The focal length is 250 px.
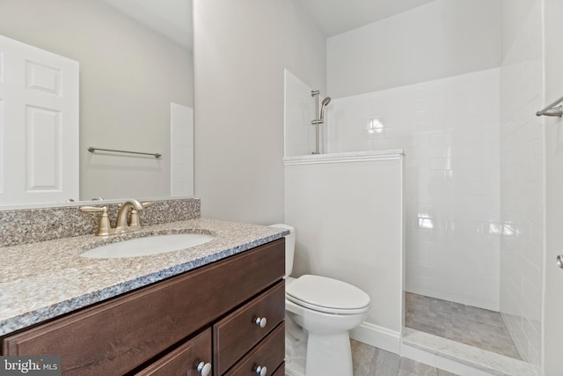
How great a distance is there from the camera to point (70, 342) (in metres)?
0.40

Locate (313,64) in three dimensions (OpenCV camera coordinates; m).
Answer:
(0.33, -1.26, 2.54)

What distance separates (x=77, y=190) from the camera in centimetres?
86

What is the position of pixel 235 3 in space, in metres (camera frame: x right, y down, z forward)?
(-0.29, -1.15, 1.55)

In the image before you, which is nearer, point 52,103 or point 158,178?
point 52,103

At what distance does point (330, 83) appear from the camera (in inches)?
112

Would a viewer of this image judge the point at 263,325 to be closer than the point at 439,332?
Yes

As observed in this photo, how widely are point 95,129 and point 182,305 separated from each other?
75cm

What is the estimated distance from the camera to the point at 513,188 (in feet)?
5.41

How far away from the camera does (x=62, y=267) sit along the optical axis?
21.0 inches

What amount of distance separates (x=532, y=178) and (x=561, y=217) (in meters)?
0.39

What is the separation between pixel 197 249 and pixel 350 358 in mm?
1150

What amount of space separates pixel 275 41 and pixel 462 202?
2.06 metres

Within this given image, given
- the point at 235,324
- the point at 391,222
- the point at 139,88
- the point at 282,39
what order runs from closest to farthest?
1. the point at 235,324
2. the point at 139,88
3. the point at 391,222
4. the point at 282,39

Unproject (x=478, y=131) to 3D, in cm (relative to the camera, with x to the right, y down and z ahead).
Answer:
(166, -47, 208)

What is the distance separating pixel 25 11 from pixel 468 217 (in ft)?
9.36

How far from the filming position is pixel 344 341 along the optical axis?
4.26 feet

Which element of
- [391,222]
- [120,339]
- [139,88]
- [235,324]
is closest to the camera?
[120,339]

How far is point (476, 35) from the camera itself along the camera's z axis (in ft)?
6.84

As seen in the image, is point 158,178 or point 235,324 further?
point 158,178

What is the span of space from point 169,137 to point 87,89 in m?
0.35

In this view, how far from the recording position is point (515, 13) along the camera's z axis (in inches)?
62.9

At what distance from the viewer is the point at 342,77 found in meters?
2.76
